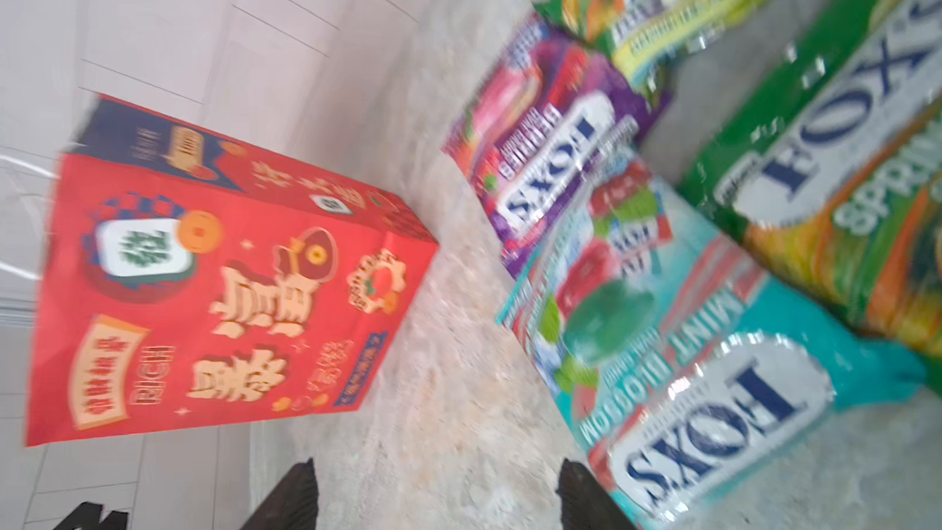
> how far ahead of the gripper tips is the teal packet seen at [684, 386] along its axis
Report lengths in millimetres. Leave out the unit.
52
> Lateral shift needed to align the end effector with the teal packet seen at [684, 386] in millimetres? Leave out the unit. Use signs: + is right.
93
